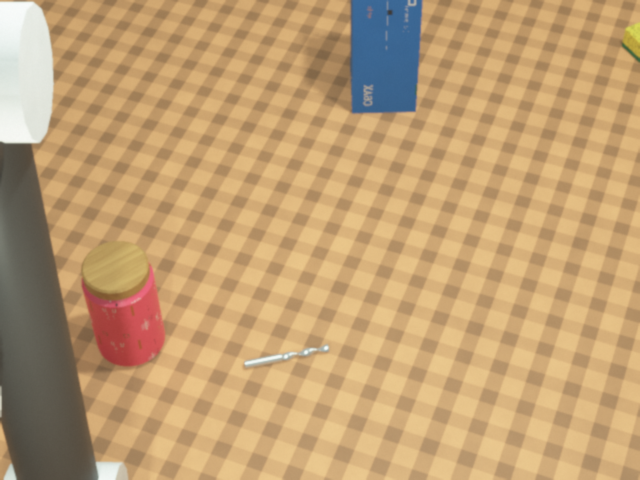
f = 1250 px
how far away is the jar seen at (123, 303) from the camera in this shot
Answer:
1.17 m
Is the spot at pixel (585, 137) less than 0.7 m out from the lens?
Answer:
nope
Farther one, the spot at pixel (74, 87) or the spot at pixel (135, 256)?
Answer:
the spot at pixel (74, 87)
